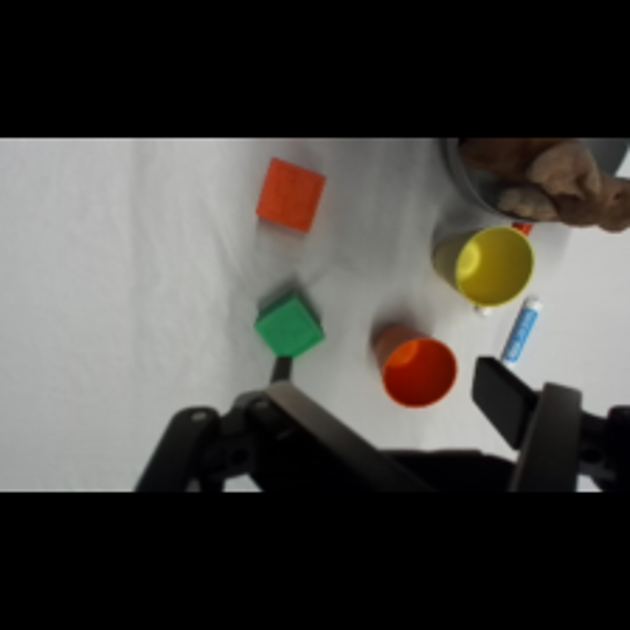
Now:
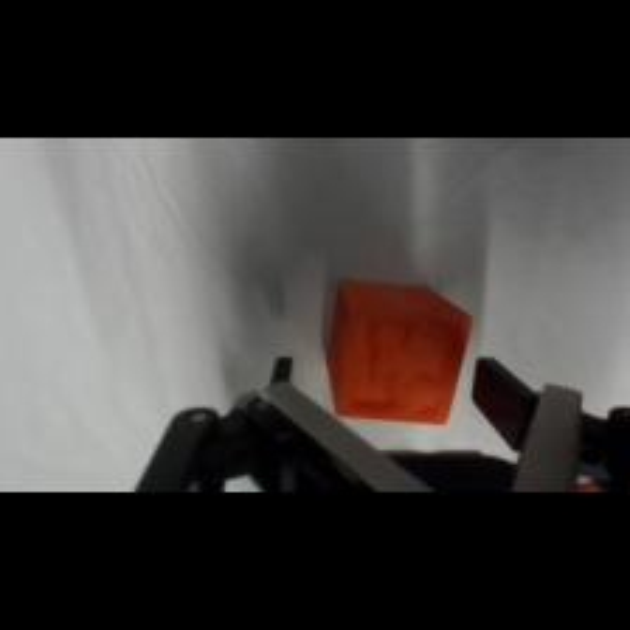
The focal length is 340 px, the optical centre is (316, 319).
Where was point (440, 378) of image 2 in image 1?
[307, 207]
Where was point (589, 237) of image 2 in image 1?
[402, 174]
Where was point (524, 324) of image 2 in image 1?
[366, 215]
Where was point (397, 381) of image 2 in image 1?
[287, 204]
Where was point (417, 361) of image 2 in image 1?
[297, 195]
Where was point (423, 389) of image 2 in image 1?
[298, 211]
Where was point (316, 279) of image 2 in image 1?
[260, 162]
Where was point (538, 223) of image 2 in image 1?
[377, 159]
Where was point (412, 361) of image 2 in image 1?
[294, 195]
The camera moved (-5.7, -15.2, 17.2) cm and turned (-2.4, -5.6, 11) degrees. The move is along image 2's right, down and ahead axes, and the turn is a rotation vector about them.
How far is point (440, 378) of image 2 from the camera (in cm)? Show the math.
Match in image 1: (307, 207)
Lens distortion: small
With the camera's turn undone = (307, 207) rotated by (2.4, 5.6, -11) degrees = (317, 192)
Shift in y = 192 − 378 = -186 px
Pixels from centre = 192 − 319 = -127 px
Depth = (focal length × move down − pixels from centre × move ahead) ÷ shift = (340 × (-15.2) − (-127) × 17.2) ÷ (-186) = (-5168 − (-2184.4)) ÷ (-186) = -2983.6 ÷ (-186) = 16.0 cm
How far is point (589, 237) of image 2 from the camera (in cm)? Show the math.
Match in image 1: (402, 174)
Lens distortion: small
With the camera's turn undone = (402, 174) rotated by (2.4, 5.6, -11) degrees = (408, 135)
Shift in x = 408 − 589 = -181 px
Pixels from centre = 408 − 316 = 92 px
Depth = (focal length × move right − pixels from centre × move ahead) ÷ shift = (340 × (-5.7) − 92 × 17.2) ÷ (-181) = (-1938 − 1582.4) ÷ (-181) = -3520.4 ÷ (-181) = 19.4 cm
